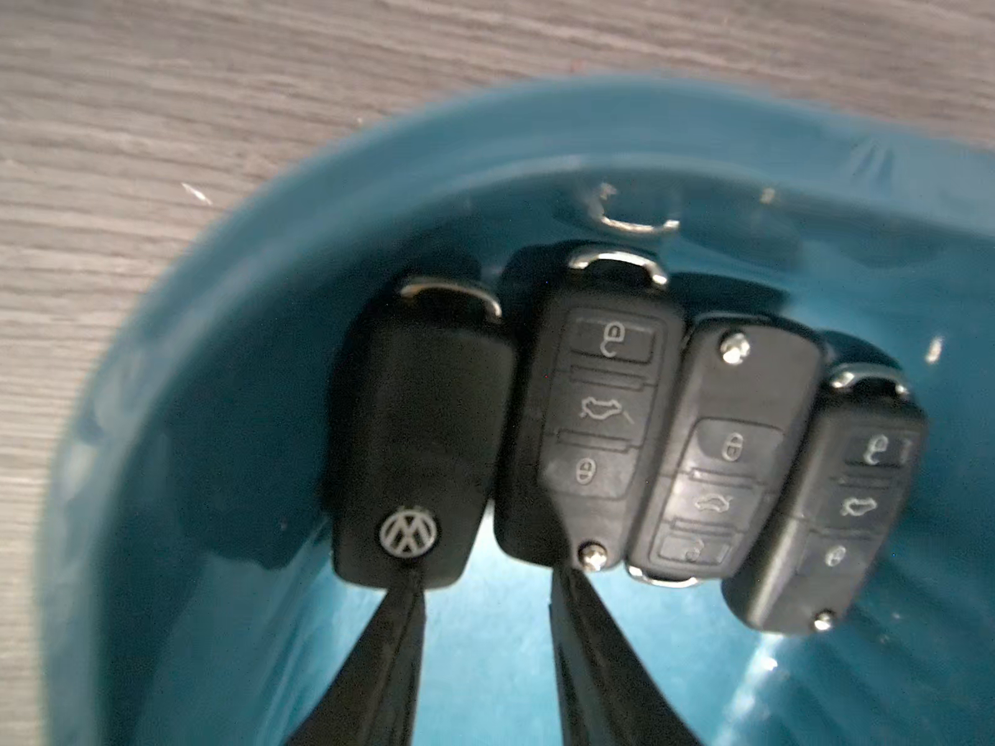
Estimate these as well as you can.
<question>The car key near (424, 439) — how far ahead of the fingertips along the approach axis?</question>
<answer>0.4 inches</answer>
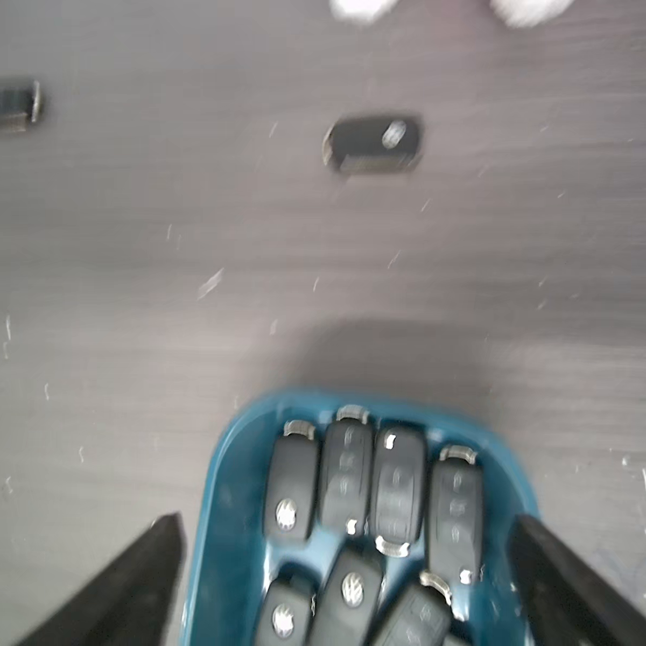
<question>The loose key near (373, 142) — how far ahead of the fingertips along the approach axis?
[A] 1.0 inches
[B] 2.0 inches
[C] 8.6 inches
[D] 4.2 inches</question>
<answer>C</answer>
